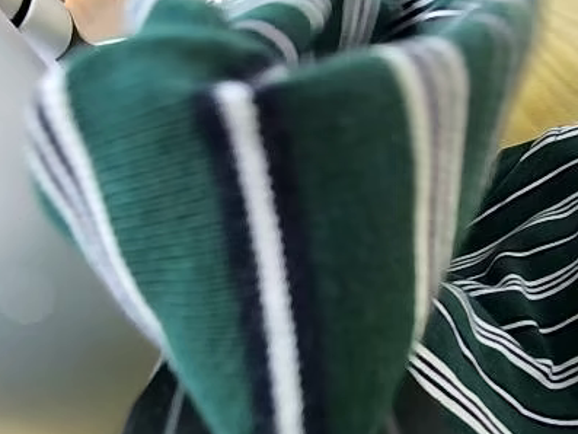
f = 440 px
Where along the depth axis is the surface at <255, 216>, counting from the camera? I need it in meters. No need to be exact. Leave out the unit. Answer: 0.05
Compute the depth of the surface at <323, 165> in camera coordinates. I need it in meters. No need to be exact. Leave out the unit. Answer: 0.05
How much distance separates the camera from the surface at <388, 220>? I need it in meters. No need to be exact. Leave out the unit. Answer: 0.05
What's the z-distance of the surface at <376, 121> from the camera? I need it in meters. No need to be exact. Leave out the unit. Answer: 0.05
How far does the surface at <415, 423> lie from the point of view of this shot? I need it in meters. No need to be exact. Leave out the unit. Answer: 0.06
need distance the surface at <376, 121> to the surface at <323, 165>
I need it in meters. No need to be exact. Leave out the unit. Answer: 0.01
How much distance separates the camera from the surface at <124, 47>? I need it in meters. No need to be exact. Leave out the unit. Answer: 0.06
